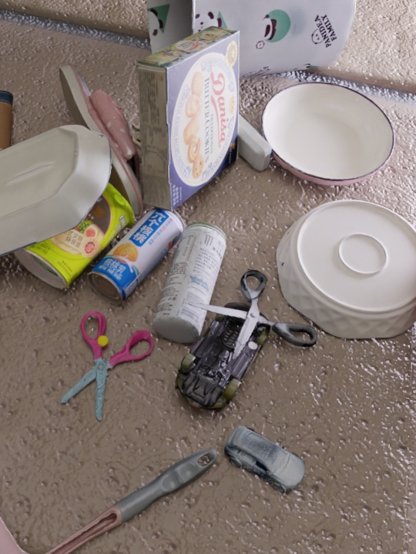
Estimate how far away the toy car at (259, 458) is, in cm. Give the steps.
Opposite edges: (227, 438), (302, 480)
Physical size ≈ 9.2 cm
Size in pixels = √((302 - 227)² + (480 - 438)²) = 86 px
Focal length ≈ 710 px
Distance = focal length · physical size / size in pixels = 710 · 9.2 / 86 = 76.0 cm
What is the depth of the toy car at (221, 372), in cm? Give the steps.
Opposite edges: (241, 319), (193, 406)
Physical size ≈ 11.5 cm
Size in pixels = √((241 - 193)² + (406 - 319)²) = 99 px
Distance = focal length · physical size / size in pixels = 710 · 11.5 / 99 = 82.5 cm
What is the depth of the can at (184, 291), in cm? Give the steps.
Opposite edges: (210, 224), (171, 341)
Physical size ≈ 15.0 cm
Size in pixels = √((210 - 171)² + (341 - 224)²) = 123 px
Distance = focal length · physical size / size in pixels = 710 · 15.0 / 123 = 86.6 cm
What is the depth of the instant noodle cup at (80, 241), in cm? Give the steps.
Opposite edges: (32, 274), (130, 204)
Physical size ≈ 14.6 cm
Size in pixels = √((130 - 32)² + (274 - 204)²) = 120 px
Distance = focal length · physical size / size in pixels = 710 · 14.6 / 120 = 86.4 cm
